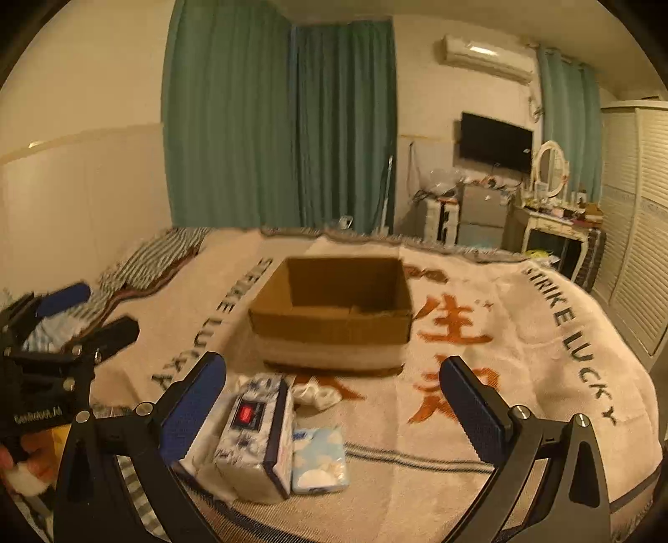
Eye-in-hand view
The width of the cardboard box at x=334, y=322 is twenty-one centimetres.
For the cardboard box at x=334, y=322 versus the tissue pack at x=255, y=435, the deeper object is the cardboard box.
